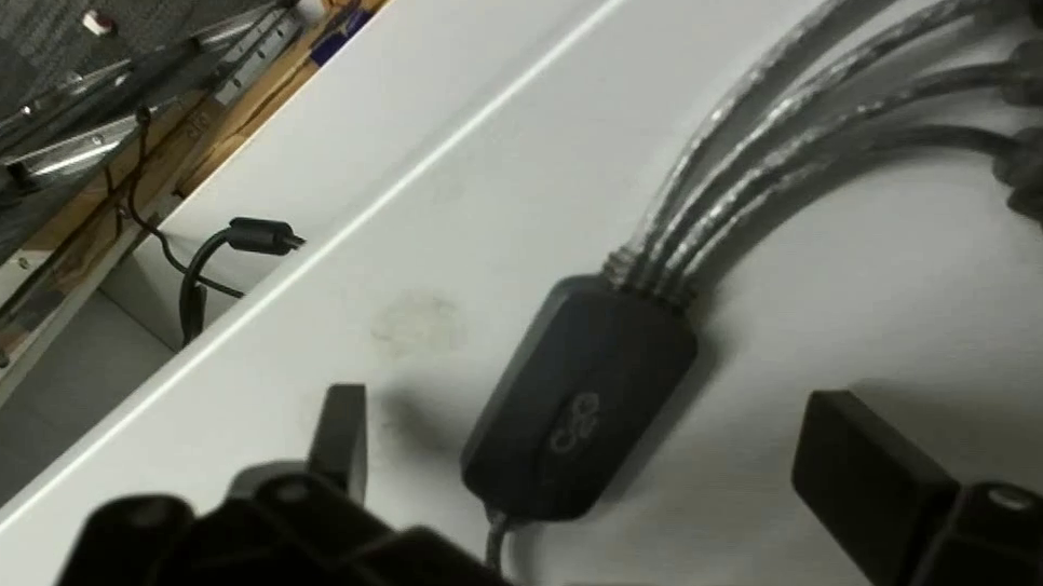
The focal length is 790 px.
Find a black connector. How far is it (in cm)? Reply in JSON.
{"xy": [610, 346], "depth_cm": 14.4}
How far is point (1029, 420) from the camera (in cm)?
16.2
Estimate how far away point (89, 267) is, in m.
0.438
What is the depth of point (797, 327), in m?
0.152
